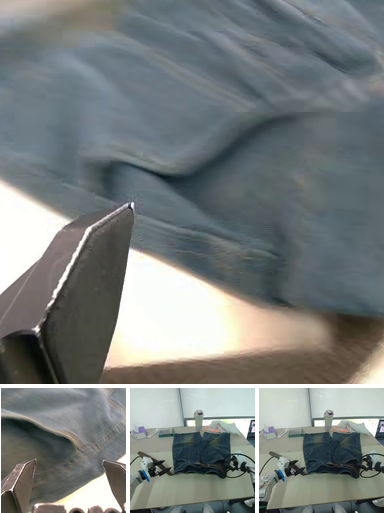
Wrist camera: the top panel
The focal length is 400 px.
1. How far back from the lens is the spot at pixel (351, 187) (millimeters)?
Estimated at 175 mm.
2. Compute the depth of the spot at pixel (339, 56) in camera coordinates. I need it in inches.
Approximately 11.0 in.
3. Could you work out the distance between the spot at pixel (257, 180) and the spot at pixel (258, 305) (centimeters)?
~6.7 cm
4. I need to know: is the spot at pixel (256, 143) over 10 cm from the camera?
yes
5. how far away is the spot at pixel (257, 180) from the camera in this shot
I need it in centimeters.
Looks like 20.1 cm.
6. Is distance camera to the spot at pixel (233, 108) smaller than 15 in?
yes
